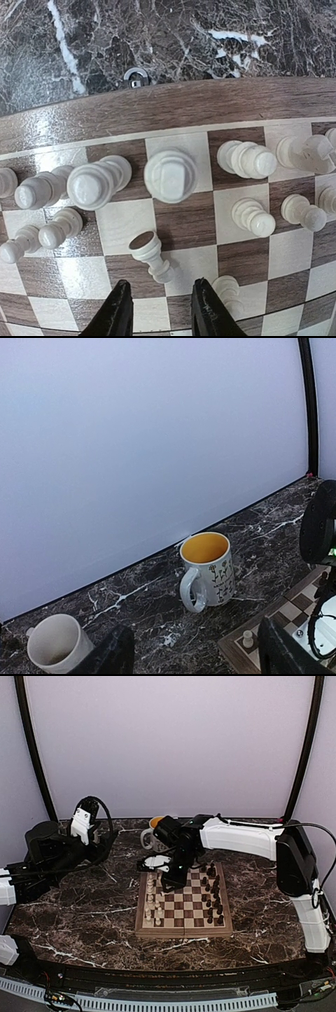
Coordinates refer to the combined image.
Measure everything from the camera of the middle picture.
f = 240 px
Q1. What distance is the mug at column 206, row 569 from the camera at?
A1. 0.376 metres

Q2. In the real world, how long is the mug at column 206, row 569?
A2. 0.142 metres

